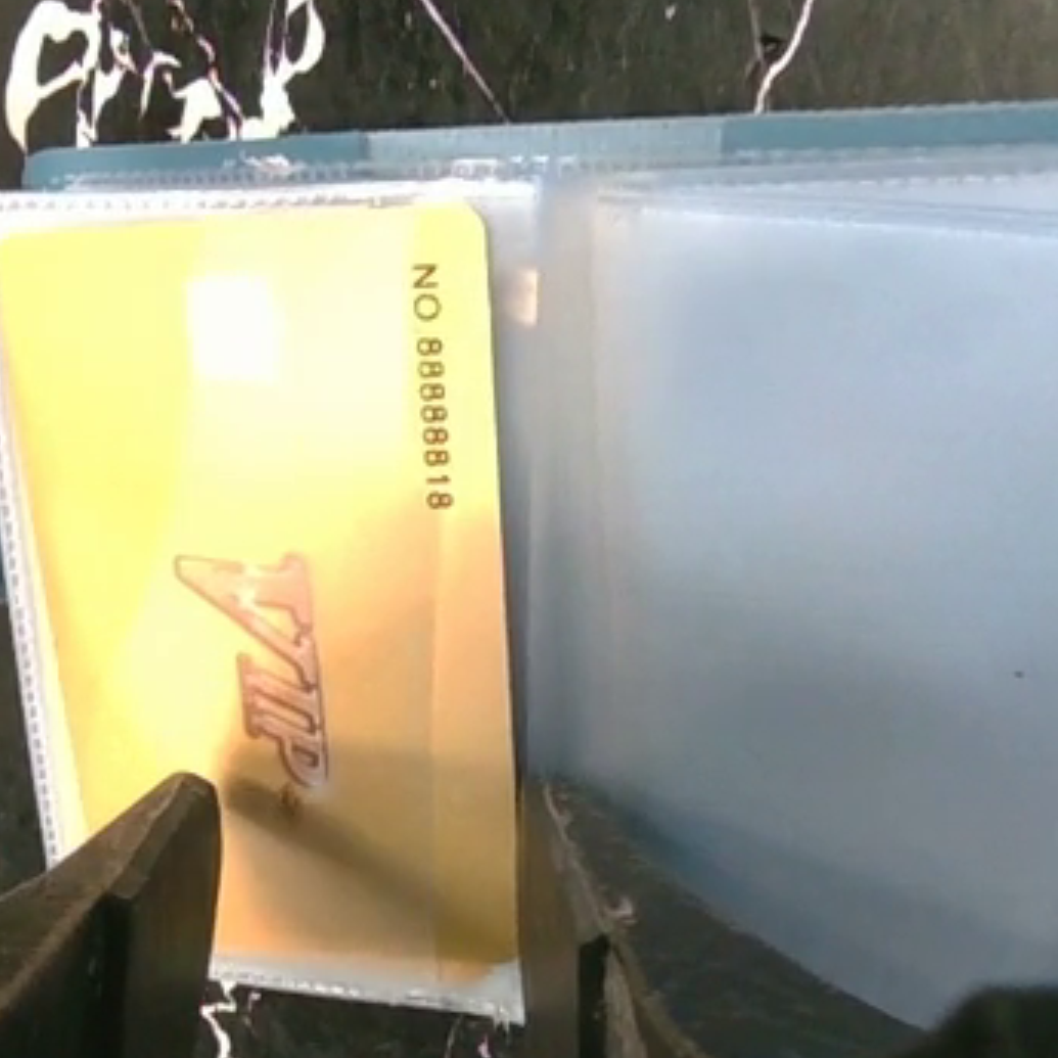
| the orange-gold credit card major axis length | 3.5 inches |
